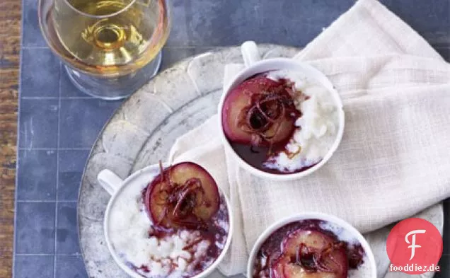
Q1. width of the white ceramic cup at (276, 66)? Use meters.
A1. 0.081

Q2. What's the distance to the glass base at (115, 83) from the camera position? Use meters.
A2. 0.856

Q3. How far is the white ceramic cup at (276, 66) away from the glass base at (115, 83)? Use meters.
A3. 0.136

